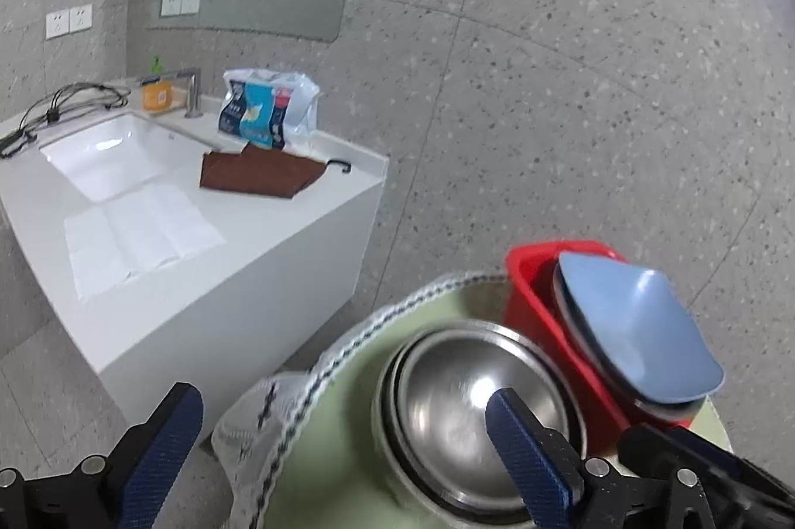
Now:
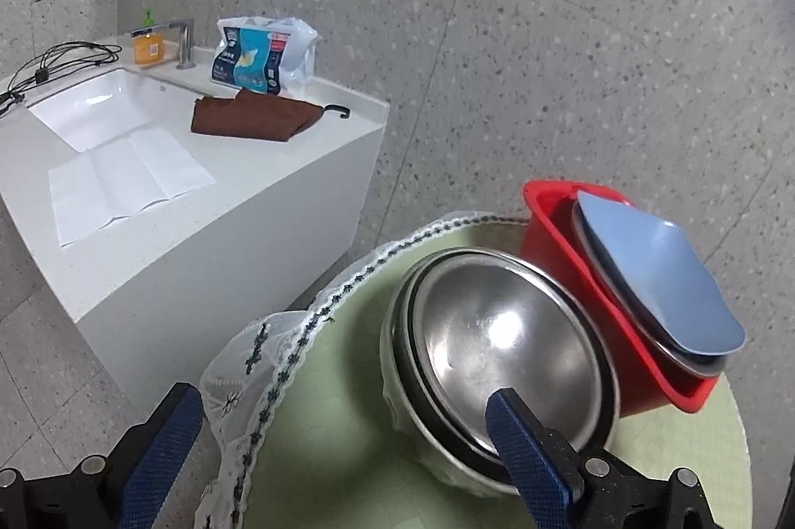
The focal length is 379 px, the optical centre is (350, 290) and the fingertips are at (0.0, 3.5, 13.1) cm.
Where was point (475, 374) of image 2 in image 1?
[456, 431]
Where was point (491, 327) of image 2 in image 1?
[471, 390]
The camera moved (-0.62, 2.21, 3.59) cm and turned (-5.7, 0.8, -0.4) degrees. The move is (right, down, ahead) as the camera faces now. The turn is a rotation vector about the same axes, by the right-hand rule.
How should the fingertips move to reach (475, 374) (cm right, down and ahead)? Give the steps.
In image 1: (456, 431)
Lens distortion: small
Without the rotation = (456, 431) rotated by (5.7, -0.8, 0.4) degrees = (446, 390)
Parallax in x = 446 − 475 = -29 px
Pixels from centre = 446 − 350 = 96 px
Depth = (focal length × move right − pixels from centre × move ahead) ÷ parallax = (379 × (-0.62) − 96 × 3.59) ÷ (-29) = (-234.98 − 344.64) ÷ (-29) = -579.62 ÷ (-29) = 20.0 cm
Right of the camera ≈ 7.0 cm
Down from the camera ≈ 4.7 cm
From the fingertips = (right, down, depth) − fingertips = (7.0, 4.7, 20.0) − (0.0, 3.5, 13.1) = (7.0, 1.2, 6.9) cm
Is that point where the fingertips would close? no
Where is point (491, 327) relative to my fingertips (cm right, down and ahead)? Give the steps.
In image 1: (471, 390)
Lens distortion: small
Without the rotation = (471, 390) rotated by (5.7, -0.8, 0.4) degrees = (462, 351)
Parallax in x = 462 − 491 = -29 px
Pixels from centre = 462 − 350 = 112 px
Depth = (focal length × move right − pixels from centre × move ahead) ÷ parallax = (379 × (-0.62) − 112 × 3.59) ÷ (-29) = (-234.98 − 402.08) ÷ (-29) = -637.06 ÷ (-29) = 22.0 cm
Right of the camera ≈ 8.6 cm
Down from the camera ≈ 2.2 cm
From the fingertips = (right, down, depth) − fingertips = (8.6, 2.2, 22.0) − (0.0, 3.5, 13.1) = (8.6, -1.3, 8.9) cm
Is that point where the fingertips would close? no
